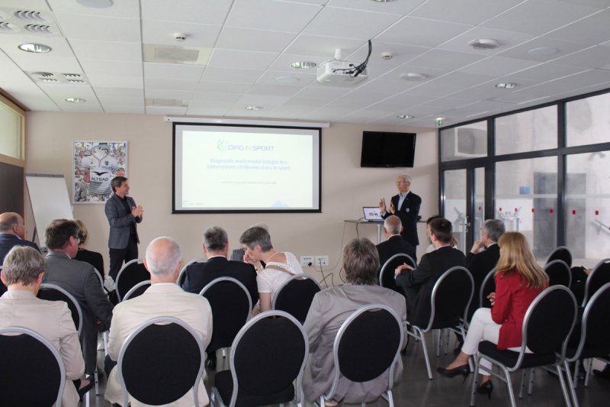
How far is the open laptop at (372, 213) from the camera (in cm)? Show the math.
Edges: (363, 213), (380, 213)
True size ≈ 31.7 cm
Apparent size = 380 - 363 = 17 px
Focal length ≈ 430 px
Depth = focal length × true size / apparent size = 430 × 31.7 / 17 = 801.8 cm
